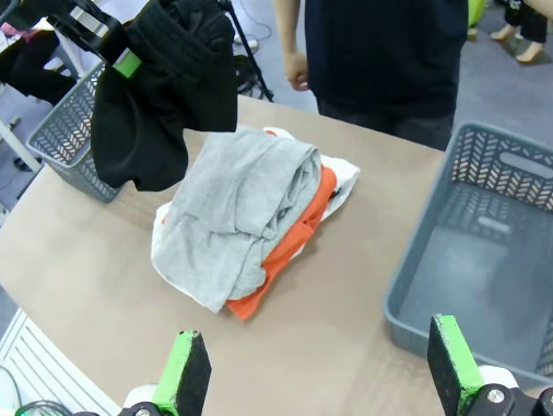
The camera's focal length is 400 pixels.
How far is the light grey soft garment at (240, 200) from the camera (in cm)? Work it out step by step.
Actual size ≈ 23.8 cm
Edge pixels: (188, 291), (277, 138)
Apparent size = √((277 - 188)² + (291 - 138)²) = 177 px
Distance from the camera = focal length · actual size / apparent size = 400 · 23.8 / 177 = 53.8 cm
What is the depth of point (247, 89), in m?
2.09
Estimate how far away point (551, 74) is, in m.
2.04
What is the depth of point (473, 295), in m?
0.52
